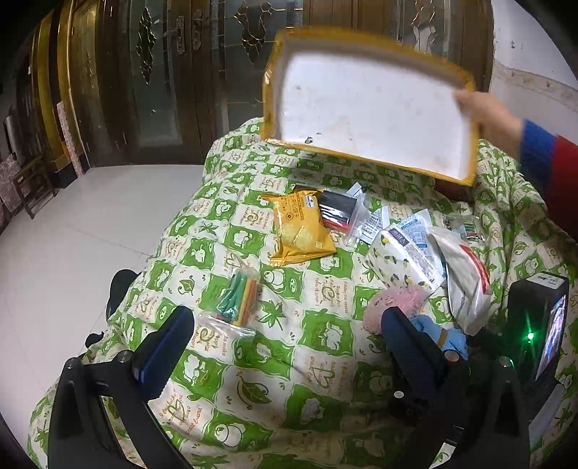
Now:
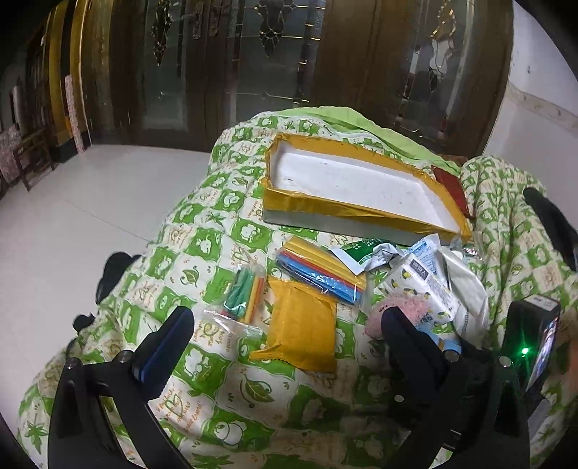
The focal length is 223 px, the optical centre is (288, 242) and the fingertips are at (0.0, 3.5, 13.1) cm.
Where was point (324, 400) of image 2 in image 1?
[322, 399]
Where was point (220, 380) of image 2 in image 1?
[217, 384]
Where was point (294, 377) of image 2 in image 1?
[289, 377]
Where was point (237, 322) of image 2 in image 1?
[230, 325]
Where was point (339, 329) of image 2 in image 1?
[336, 326]
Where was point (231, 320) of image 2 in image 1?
[225, 323]
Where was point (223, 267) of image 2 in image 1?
[216, 274]
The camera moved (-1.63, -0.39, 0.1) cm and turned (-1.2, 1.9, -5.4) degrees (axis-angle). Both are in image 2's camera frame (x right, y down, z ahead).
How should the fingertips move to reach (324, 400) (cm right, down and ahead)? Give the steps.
Match in image 1: (322, 399)
Lens distortion: too large to triangulate
Depth by eye ≈ 12.7 cm
Right of the camera ≈ 2.6 cm
Down from the camera ≈ 11.2 cm
Offset = (right, down, depth) - fingertips = (2.6, 11.2, 12.7) - (0.0, 3.5, 13.1) = (2.6, 7.7, -0.4) cm
Is that point where the fingertips would close? no
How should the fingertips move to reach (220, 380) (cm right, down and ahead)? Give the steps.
Match in image 1: (217, 384)
Lens distortion: too large to triangulate
Depth by eye ≈ 13.1 cm
Right of the camera ≈ -4.9 cm
Down from the camera ≈ 9.8 cm
Offset = (right, down, depth) - fingertips = (-4.9, 9.8, 13.1) - (0.0, 3.5, 13.1) = (-4.9, 6.3, 0.0) cm
Is that point where the fingertips would close? no
